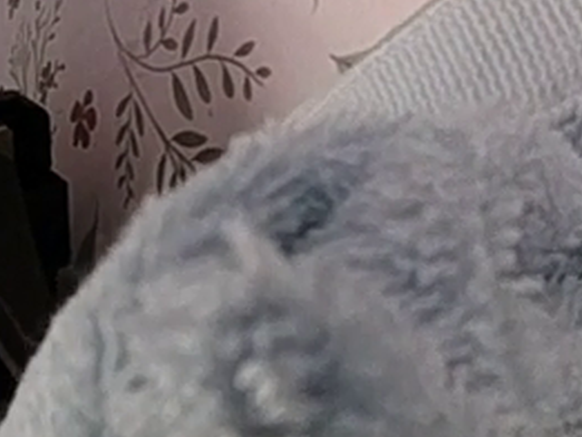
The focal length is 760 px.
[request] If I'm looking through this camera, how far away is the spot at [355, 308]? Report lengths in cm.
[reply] Maybe 6.7 centimeters.
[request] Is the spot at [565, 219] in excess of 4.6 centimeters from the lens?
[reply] yes
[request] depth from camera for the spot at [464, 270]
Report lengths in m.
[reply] Around 0.070 meters.
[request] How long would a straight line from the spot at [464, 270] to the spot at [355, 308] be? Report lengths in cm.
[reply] They're about 1.1 centimeters apart.
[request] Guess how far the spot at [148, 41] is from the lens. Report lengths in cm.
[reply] 17.4 centimeters, roughly.
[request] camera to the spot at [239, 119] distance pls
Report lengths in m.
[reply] Roughly 0.143 meters from the viewpoint.
